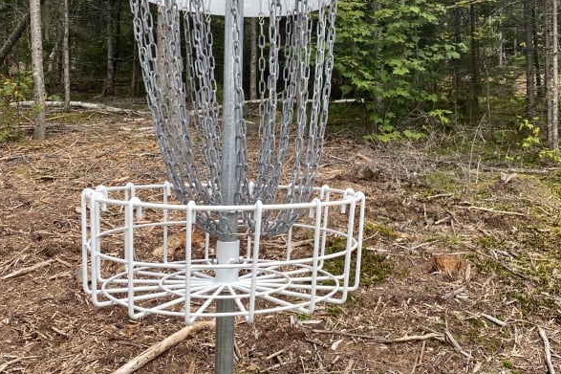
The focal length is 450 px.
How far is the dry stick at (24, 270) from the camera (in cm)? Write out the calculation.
Endpoints: (0, 279), (54, 260)
True size ~ 34.1 cm
Apparent size = sqrt((54 - 0)**2 + (279 - 260)**2) = 57 px
Depth = focal length * true size / apparent size = 450 * 34.1 / 57 = 269.2 cm
